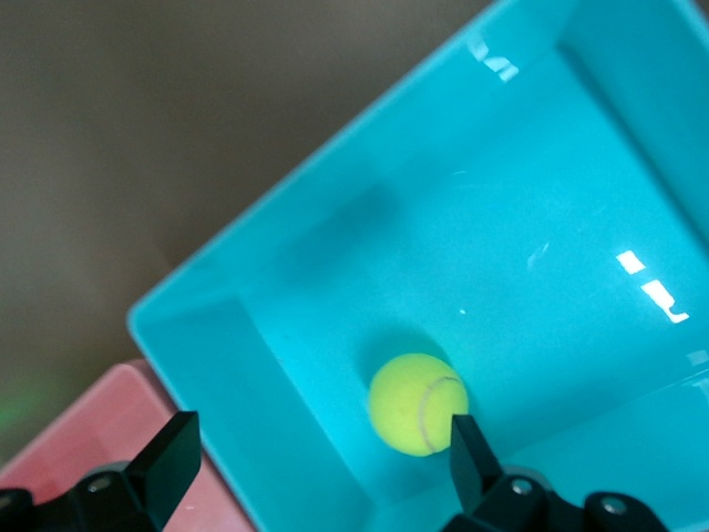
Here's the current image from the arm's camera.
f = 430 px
How far is it from the tennis ball @ x=418, y=403 over to the blue bin @ x=299, y=266 in m? 0.134
checking depth order, the blue bin @ x=299, y=266 or the tennis ball @ x=418, y=403 nearer the camera? tennis ball
Determine the distance from the point at x=550, y=467 to the point at x=256, y=40. In m, please. 0.344
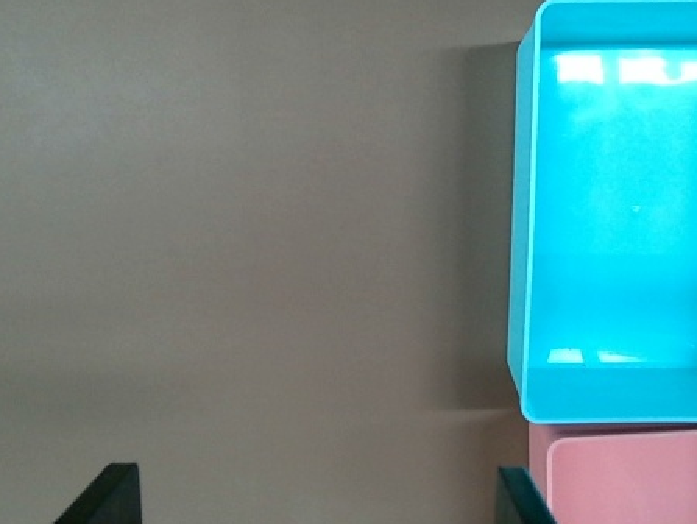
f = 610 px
How far is it from the point at x=434, y=105 over to the blue bin @ x=526, y=198 in m? 0.123
Determine the distance from the point at x=365, y=7 to the point at x=401, y=403. In m, please. 0.359
